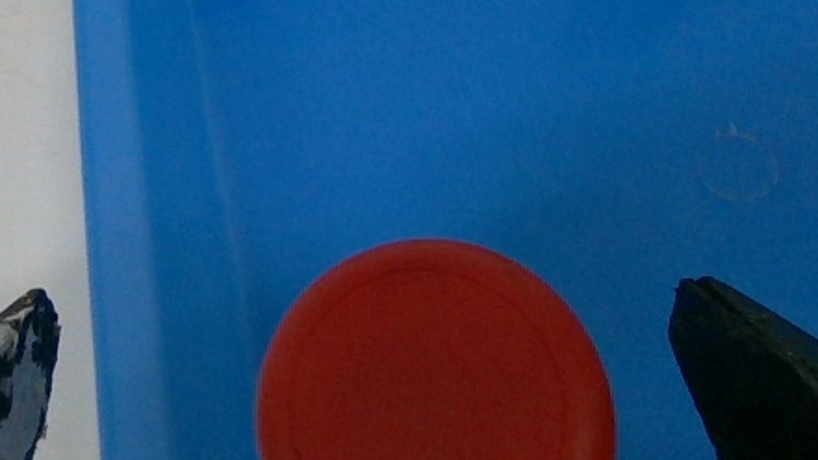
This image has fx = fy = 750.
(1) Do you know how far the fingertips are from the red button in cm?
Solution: Around 2.2 cm.
